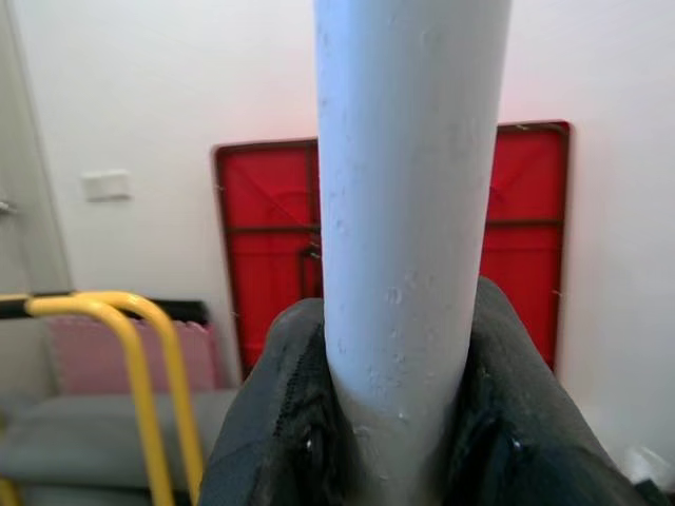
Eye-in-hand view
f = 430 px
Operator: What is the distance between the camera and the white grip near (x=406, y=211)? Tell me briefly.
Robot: 0.058 m or so.
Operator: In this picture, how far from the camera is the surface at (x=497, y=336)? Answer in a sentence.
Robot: I'd estimate 0.069 m.
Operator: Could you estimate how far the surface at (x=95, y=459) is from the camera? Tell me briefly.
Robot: Around 0.970 m.
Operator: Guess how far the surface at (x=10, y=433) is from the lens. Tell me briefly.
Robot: About 0.990 m.
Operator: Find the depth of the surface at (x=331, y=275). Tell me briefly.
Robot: Approximately 0.063 m.
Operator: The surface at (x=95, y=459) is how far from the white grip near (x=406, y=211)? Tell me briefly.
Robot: Estimated: 1.182 m.
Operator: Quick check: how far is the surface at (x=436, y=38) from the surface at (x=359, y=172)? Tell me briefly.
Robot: Close to 0.021 m.
